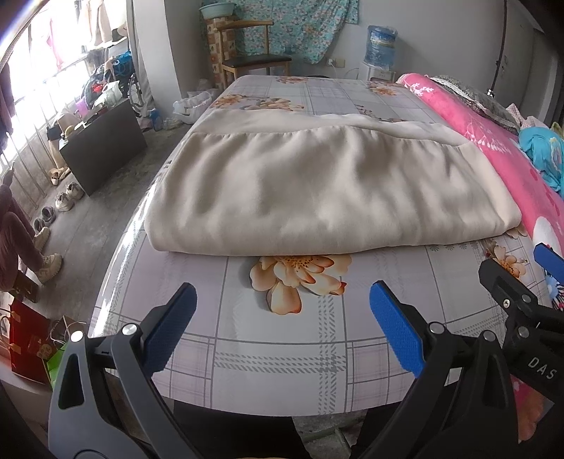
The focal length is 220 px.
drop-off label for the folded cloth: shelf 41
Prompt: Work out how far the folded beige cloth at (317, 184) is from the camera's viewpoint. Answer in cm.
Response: 21.6 cm

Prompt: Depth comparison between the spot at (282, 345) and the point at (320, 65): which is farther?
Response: the point at (320, 65)

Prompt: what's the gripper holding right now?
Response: nothing, it's empty

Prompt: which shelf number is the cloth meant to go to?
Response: it should go to shelf 41.

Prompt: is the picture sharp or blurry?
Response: mostly sharp and clear

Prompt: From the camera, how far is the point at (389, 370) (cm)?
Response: 12.5 cm

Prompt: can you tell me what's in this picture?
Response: a cream cloth lies folded on a flat surface with a checked floral cover, with black and blue robot arms in front and a cluttered room with a chair and a water jug behind.

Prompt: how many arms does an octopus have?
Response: eight

